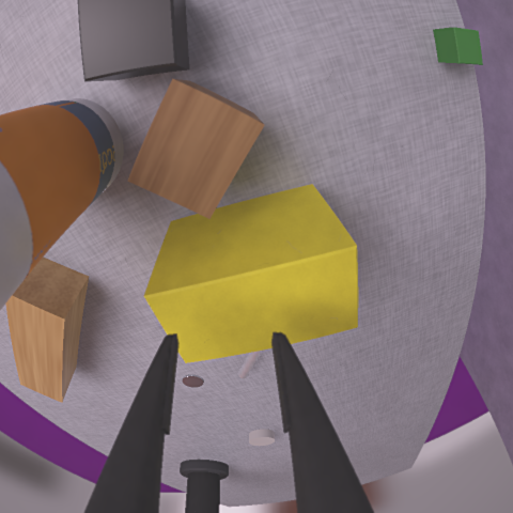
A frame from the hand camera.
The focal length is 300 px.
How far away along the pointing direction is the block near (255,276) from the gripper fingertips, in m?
~0.022 m
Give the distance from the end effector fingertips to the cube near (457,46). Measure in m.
~0.192 m
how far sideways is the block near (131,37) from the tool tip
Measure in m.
left by 0.037 m
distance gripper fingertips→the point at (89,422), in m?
~0.396 m
